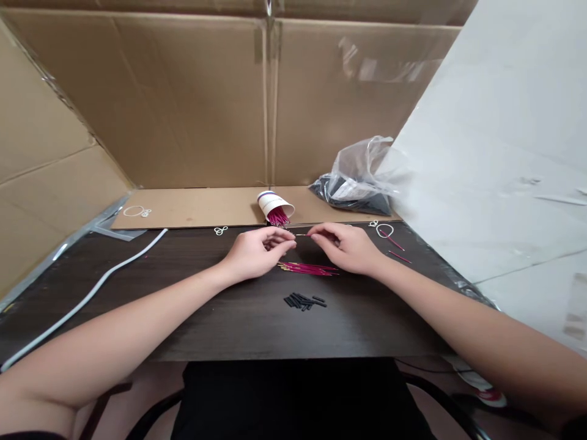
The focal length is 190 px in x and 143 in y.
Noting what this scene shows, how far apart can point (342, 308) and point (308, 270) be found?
0.09m

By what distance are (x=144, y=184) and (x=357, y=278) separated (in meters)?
0.63

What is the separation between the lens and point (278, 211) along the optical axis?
474 mm

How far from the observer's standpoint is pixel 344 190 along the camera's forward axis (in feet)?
1.48

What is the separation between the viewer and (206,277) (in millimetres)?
270

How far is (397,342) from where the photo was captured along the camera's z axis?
11.61 inches

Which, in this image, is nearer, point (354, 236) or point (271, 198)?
point (354, 236)

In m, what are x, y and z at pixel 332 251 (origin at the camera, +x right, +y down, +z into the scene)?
(0.064, 0.070, 0.335)

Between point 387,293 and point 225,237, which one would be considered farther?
point 225,237

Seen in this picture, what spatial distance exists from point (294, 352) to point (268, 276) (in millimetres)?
143

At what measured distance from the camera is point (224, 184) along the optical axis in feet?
1.83

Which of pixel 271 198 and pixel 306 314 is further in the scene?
pixel 271 198

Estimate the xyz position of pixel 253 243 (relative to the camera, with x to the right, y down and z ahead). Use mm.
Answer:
(-64, 48, 303)

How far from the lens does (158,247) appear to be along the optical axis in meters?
0.39

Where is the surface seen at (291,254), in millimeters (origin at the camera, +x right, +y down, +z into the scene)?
(-5, 95, 408)

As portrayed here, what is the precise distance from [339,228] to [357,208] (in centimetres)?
18.8

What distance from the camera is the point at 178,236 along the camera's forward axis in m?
0.42

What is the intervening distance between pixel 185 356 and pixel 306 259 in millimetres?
266

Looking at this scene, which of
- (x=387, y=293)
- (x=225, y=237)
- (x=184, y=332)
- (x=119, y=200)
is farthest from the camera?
(x=119, y=200)

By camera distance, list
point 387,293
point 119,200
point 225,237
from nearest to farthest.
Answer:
point 387,293, point 225,237, point 119,200

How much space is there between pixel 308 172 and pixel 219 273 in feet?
1.45

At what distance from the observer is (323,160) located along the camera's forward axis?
55.3cm

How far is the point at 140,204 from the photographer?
48.0 cm
